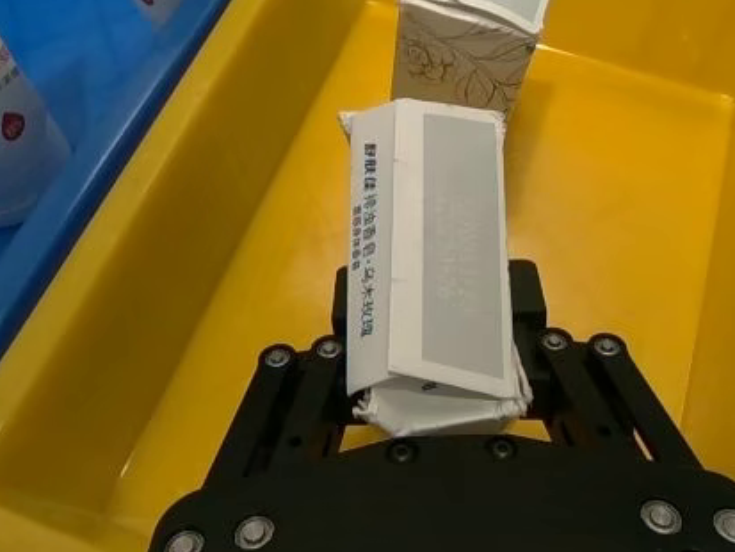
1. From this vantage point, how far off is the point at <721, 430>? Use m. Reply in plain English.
The depth of the point at <721, 430> is 0.182m.
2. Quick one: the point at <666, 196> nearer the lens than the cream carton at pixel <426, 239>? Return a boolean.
false
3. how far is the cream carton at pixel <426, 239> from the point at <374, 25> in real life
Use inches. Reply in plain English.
A string stretched from the point at <374, 25> to the cream carton at pixel <426, 239> would measure 6.7in.
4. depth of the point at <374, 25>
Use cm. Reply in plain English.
The point at <374, 25> is at a depth of 28.3cm.
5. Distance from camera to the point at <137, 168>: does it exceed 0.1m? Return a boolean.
true
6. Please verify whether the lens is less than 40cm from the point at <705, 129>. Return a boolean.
true
